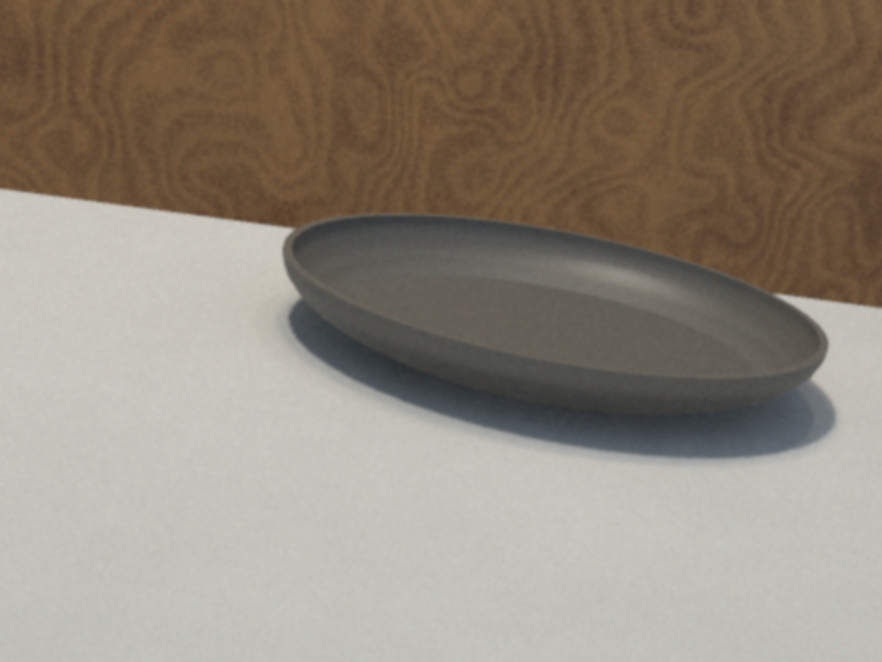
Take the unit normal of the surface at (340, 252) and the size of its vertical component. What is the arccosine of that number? 42 degrees
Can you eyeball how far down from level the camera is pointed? 16 degrees
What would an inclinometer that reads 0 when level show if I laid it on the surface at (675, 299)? 34 degrees
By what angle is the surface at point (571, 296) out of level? 2 degrees
